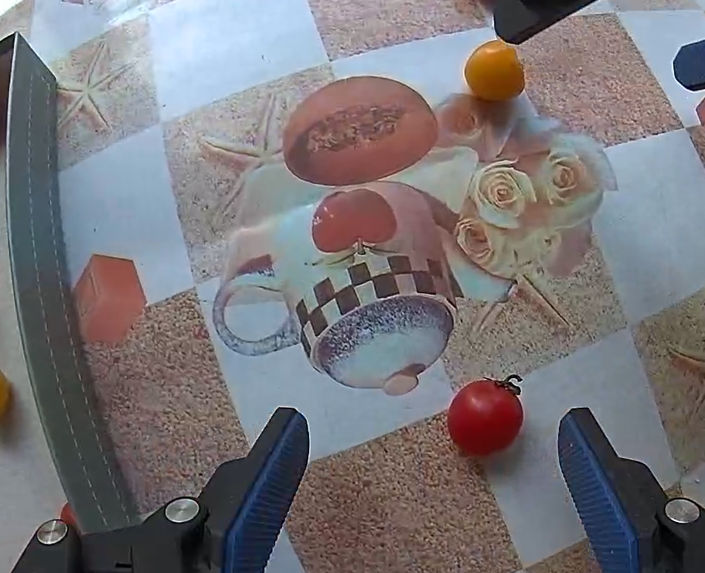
* **distance camera to the spot at pixel (223, 166) (cm):** 16
* **distance from the spot at pixel (622, 568) to the spot at pixel (669, 27) (cm):** 23
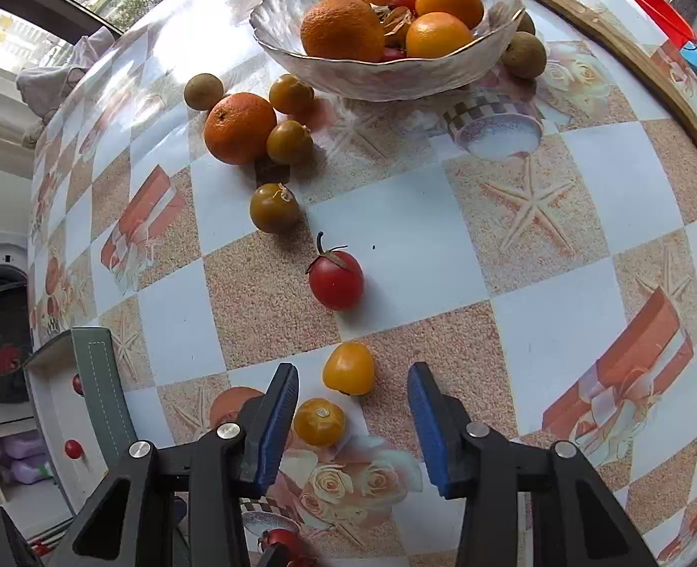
* **distance camera to the spot at pixel (585, 263) (cm):** 11
* **distance from the spot at pixel (211, 330) to the spot at pixel (248, 148) (cm):** 10
